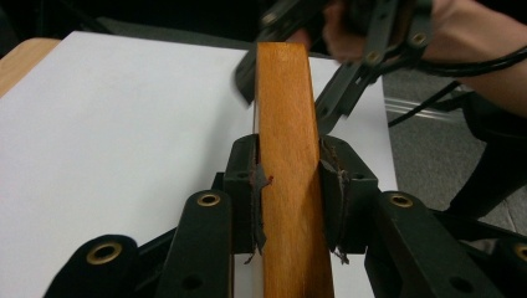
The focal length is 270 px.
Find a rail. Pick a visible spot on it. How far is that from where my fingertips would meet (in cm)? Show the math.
Where the fingertips would meet: pixel (286, 167), depth: about 11.4 cm
Rail: pixel (282, 93), depth: about 10.3 cm
Forward = object depth - fingertip depth = 10.3 - 11.4 = -1.1 cm
Right of the fingertips: about -0.2 cm
Down from the fingertips: about -2.9 cm
Straight-line distance = sqrt(forward^2 + right^2 + down^2) = sqrt((-1.1)^2 + (-0.2)^2 + (-2.9)^2) = 3.1 cm
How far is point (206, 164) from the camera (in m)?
0.303
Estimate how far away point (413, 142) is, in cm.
112.9
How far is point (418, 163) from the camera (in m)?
1.068
